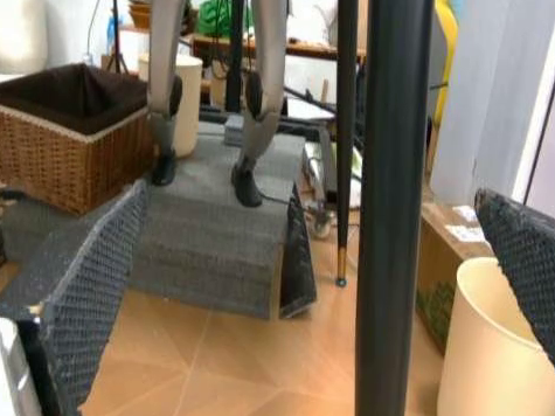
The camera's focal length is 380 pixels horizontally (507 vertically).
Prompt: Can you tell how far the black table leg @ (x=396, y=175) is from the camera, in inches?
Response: ~11.2 inches

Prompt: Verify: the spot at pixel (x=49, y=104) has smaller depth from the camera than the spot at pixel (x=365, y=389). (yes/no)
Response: No

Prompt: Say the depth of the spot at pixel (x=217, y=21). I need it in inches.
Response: ~82.6 inches

